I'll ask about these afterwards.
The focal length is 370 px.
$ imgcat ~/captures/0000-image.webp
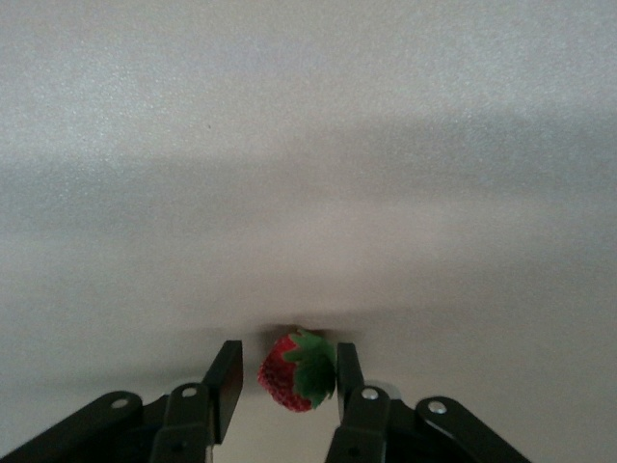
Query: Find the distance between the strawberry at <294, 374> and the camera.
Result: 0.148 m
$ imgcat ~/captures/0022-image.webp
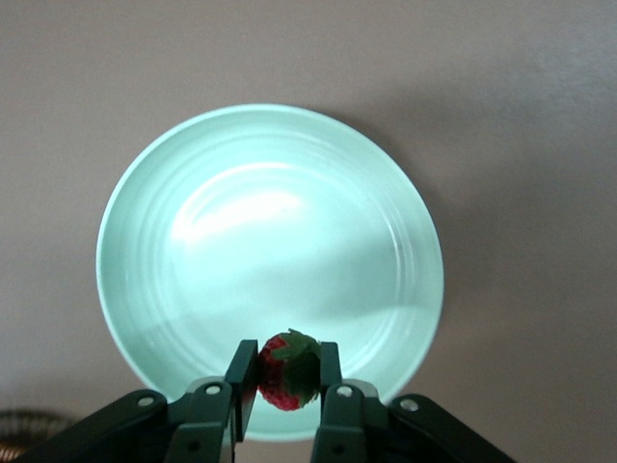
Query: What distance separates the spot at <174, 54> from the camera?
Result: 0.213 m
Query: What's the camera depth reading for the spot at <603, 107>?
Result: 0.201 m
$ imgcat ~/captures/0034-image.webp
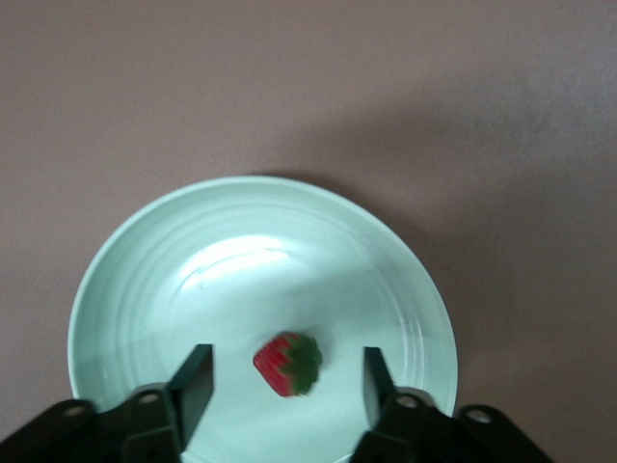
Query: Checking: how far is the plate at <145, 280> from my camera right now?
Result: 0.202 m
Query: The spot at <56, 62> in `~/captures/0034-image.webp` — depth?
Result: 0.199 m
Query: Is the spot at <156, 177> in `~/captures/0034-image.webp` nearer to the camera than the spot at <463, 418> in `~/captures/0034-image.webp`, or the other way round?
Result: the spot at <463, 418> in `~/captures/0034-image.webp`
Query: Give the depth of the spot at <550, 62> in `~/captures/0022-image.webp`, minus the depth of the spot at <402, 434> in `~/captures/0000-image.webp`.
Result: 0.093 m
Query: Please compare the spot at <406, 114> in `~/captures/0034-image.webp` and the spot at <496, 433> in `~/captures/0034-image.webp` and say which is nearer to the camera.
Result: the spot at <496, 433> in `~/captures/0034-image.webp`
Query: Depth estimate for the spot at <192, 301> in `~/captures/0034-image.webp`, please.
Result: 0.205 m
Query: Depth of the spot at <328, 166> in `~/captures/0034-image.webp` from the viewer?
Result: 0.195 m
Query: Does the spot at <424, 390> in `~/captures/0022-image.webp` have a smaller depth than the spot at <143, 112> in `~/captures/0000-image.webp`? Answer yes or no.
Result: no
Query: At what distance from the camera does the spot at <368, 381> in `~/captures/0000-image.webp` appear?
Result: 0.172 m
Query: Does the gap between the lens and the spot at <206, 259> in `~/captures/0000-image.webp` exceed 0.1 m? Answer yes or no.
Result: yes
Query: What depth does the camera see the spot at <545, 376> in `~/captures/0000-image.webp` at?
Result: 0.170 m
